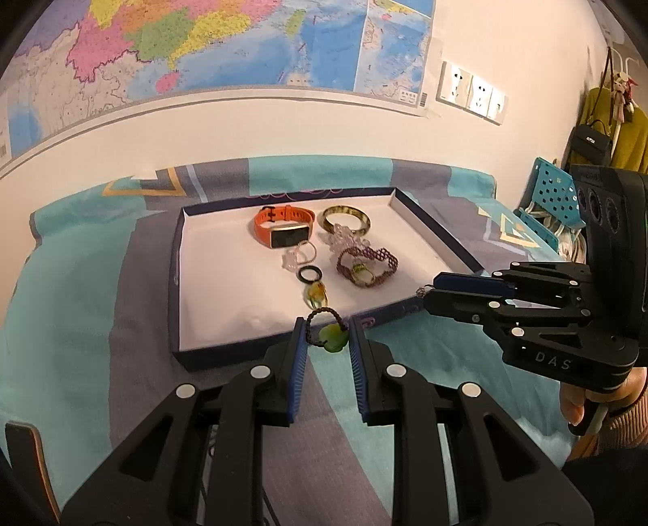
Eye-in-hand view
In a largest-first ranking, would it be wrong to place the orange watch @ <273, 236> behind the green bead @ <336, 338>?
Yes
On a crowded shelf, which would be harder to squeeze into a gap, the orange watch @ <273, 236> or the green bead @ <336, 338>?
The orange watch
